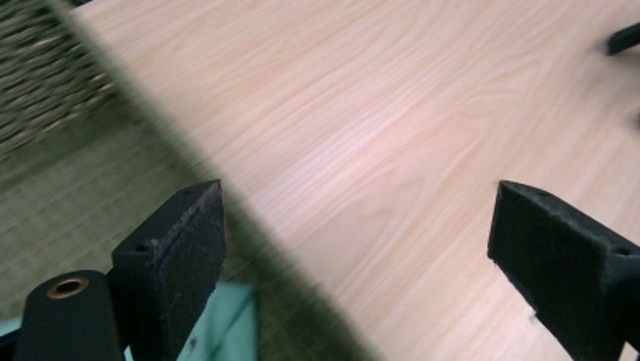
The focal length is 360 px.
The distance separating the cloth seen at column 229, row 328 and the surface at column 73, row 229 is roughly 14 cm.
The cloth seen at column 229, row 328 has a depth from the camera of 22 cm.
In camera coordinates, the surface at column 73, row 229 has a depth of 25 cm.
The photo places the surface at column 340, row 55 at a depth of 35 cm.
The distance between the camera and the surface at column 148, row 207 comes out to 26 cm.
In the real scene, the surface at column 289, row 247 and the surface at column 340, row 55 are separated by 20 cm, point to point.
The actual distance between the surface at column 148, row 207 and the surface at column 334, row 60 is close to 21 cm.
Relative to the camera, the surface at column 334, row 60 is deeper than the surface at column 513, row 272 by 26 cm.
